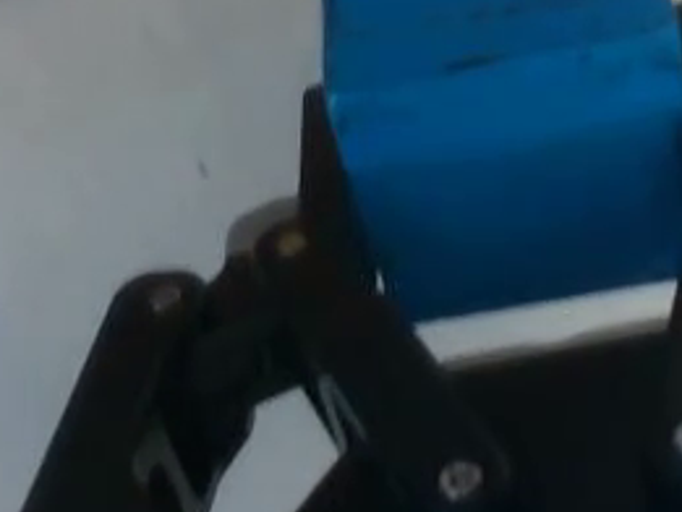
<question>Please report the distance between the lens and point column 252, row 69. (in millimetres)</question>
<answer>approx. 430 mm</answer>
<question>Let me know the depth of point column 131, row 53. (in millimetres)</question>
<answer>approx. 427 mm</answer>
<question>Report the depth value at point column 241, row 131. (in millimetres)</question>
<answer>approx. 442 mm</answer>
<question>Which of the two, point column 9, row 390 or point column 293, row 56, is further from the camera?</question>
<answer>point column 9, row 390</answer>
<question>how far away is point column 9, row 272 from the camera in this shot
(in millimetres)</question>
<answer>approx. 474 mm</answer>
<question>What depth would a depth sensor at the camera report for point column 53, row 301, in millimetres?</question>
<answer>approx. 480 mm</answer>
